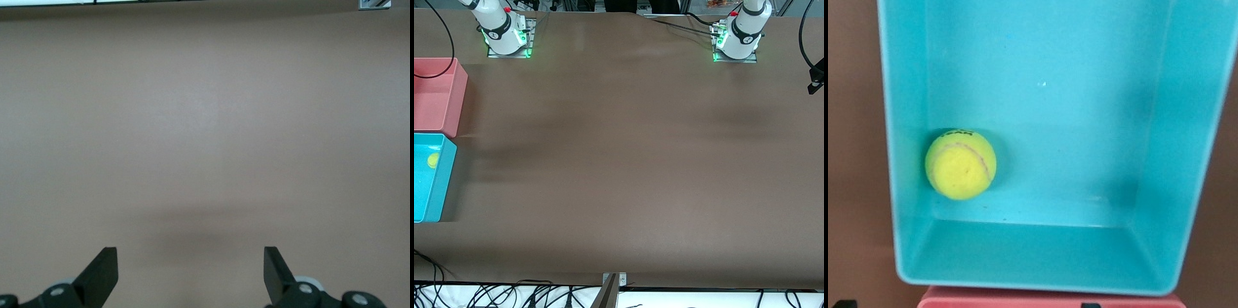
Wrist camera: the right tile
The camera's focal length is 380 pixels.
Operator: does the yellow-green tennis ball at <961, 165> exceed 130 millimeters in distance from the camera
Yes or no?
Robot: yes
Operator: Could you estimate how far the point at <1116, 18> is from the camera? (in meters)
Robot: about 0.335 meters
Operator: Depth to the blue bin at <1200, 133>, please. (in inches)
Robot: about 11.5 inches
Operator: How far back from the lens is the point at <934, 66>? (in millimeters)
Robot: about 337 millimeters
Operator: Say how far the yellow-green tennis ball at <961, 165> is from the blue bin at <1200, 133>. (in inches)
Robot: about 7.4 inches
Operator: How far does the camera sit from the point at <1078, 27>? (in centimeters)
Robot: about 33.5 centimeters
